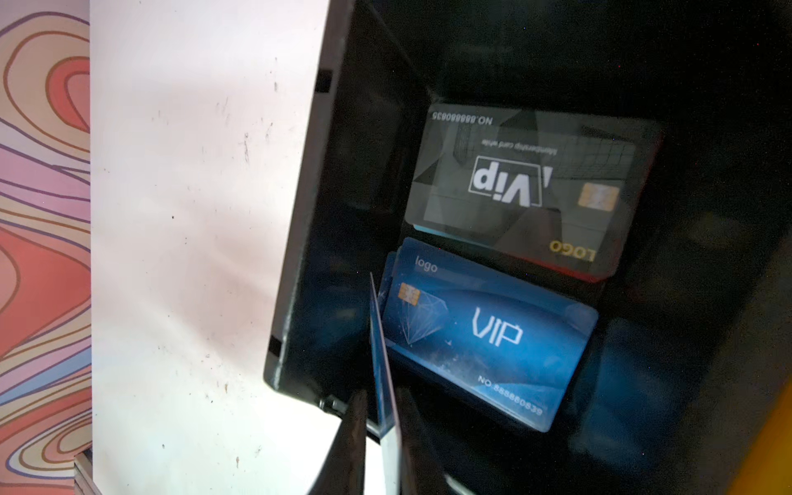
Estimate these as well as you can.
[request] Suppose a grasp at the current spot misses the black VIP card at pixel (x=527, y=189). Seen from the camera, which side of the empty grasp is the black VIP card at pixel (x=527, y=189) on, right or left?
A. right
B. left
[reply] A.
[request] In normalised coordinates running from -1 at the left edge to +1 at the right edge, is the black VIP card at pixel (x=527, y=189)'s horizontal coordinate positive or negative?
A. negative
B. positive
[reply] B.
